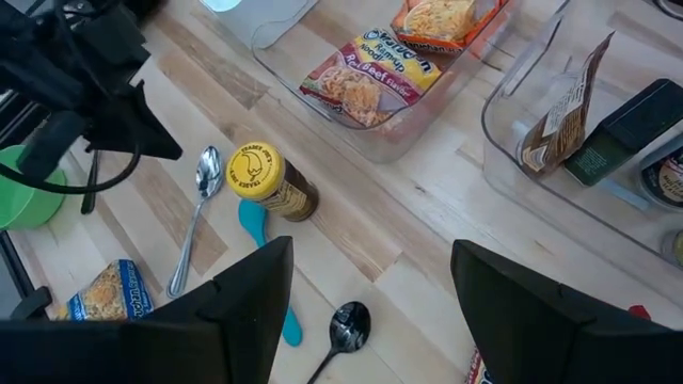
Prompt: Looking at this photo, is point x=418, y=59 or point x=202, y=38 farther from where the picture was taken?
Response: Point x=202, y=38

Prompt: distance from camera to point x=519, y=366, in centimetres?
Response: About 7.1 cm

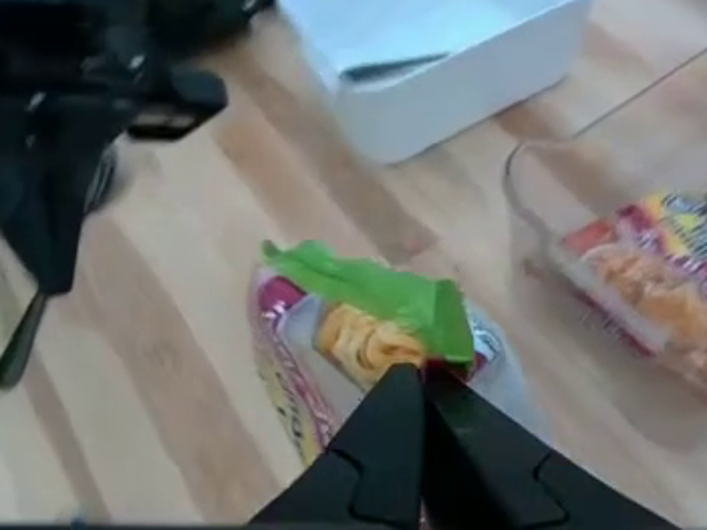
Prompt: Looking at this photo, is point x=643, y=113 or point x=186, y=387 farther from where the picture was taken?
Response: Point x=643, y=113

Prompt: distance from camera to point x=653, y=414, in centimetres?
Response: About 36.1 cm

